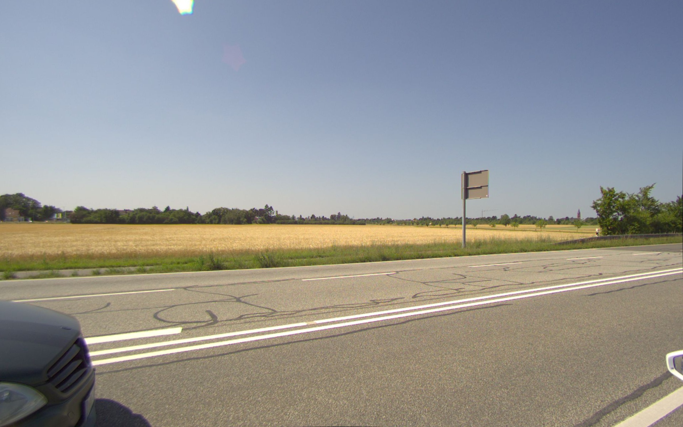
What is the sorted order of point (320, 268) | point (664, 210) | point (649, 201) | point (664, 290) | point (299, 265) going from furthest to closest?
point (664, 210), point (649, 201), point (299, 265), point (320, 268), point (664, 290)

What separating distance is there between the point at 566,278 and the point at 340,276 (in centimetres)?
551

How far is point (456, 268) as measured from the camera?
10.8m

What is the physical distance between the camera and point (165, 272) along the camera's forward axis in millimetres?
10349

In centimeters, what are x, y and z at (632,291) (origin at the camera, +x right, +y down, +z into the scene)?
(595, 150, 723)

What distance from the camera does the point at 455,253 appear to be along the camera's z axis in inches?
650

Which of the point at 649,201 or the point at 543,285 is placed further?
the point at 649,201

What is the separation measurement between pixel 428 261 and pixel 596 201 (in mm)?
34631

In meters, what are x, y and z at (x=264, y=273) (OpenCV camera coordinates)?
(-2.25, 1.56, 9.96)

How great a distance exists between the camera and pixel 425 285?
7.69 metres

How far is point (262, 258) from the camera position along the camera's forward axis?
12.8 m

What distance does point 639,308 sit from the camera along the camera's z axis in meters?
5.99

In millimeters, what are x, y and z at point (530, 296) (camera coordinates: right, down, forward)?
(3582, 1477, 6735)

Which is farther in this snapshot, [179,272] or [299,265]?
[299,265]

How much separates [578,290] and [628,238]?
85.5 feet

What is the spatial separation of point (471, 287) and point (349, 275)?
10.3ft

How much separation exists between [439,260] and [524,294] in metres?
6.70

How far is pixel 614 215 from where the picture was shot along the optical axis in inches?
1515

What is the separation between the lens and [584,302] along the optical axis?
6.24 m

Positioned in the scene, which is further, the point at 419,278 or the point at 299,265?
the point at 299,265

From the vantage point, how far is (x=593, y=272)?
9.67 metres

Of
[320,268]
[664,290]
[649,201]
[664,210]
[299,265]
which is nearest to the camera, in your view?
[664,290]

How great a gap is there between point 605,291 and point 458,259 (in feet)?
21.3
